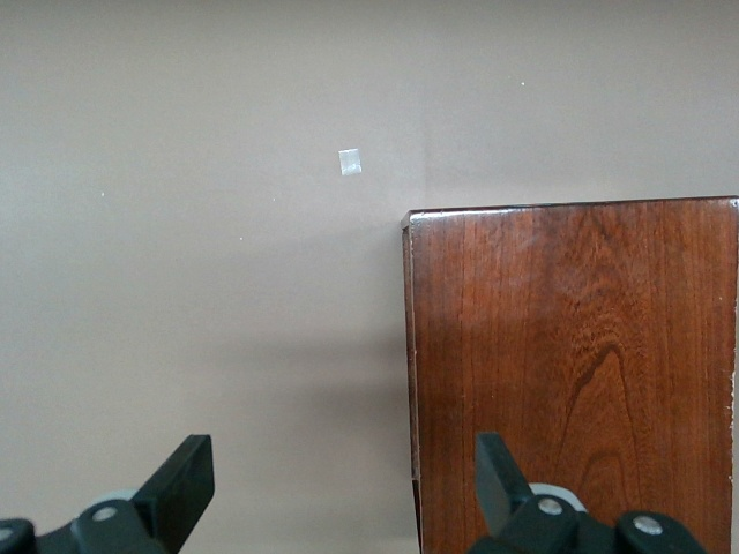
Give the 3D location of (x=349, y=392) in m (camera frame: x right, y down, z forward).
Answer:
(-0.031, 0.144, 0.580)

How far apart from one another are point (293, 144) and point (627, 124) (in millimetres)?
411

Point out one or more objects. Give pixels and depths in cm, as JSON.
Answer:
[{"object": "box lid", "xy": [573, 368], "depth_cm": 35.9}]

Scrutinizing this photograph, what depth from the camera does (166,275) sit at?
0.572m

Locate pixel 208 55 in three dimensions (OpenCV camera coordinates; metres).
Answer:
(-0.202, -0.278, 0.546)

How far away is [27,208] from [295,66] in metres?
0.387

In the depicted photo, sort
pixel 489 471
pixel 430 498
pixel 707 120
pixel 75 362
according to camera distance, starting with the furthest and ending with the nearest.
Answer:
1. pixel 75 362
2. pixel 707 120
3. pixel 430 498
4. pixel 489 471

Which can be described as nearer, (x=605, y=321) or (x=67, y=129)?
(x=605, y=321)

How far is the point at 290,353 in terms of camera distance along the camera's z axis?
577 millimetres

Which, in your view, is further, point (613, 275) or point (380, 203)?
point (380, 203)

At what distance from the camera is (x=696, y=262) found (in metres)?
0.349

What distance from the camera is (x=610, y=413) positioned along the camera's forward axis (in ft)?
1.188

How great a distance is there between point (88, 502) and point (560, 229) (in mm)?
681

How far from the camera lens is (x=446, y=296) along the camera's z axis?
0.356 metres

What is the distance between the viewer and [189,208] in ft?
1.848

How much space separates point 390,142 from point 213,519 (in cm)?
55.0

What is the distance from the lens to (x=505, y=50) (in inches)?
21.20

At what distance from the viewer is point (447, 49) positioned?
540 millimetres
